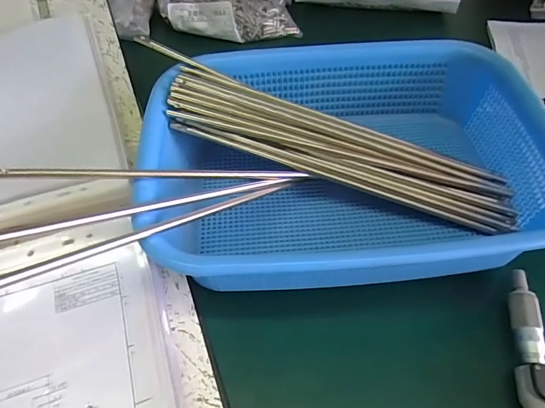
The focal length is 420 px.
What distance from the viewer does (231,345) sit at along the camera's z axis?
28.3cm

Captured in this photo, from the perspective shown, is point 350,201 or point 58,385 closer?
point 58,385

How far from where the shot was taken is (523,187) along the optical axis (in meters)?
0.305

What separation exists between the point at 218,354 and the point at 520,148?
26.7cm

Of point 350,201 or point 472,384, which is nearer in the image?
point 472,384

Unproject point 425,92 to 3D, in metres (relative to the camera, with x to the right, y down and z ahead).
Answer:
(0.142, -0.103, 0.380)

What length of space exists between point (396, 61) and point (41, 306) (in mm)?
337

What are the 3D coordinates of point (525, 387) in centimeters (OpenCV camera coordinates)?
(14.7, 10.7, 23.7)

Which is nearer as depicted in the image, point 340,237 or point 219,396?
point 219,396

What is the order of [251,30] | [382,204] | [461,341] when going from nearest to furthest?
[461,341]
[382,204]
[251,30]

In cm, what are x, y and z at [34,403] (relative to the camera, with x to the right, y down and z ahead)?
(-13.4, 11.3, 24.0)

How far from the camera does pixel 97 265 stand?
0.950 feet

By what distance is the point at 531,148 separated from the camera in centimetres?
29.7

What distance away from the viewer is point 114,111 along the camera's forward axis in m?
0.395

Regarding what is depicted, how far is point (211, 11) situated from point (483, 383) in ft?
1.422

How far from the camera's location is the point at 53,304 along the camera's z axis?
27.5 cm

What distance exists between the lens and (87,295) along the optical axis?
27.7 cm

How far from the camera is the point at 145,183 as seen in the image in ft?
0.904

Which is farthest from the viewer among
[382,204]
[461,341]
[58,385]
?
[382,204]

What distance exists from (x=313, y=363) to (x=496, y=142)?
230 millimetres

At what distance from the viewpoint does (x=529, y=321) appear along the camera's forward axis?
0.260 m

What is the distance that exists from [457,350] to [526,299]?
57 millimetres

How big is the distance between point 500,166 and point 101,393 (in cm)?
32.7
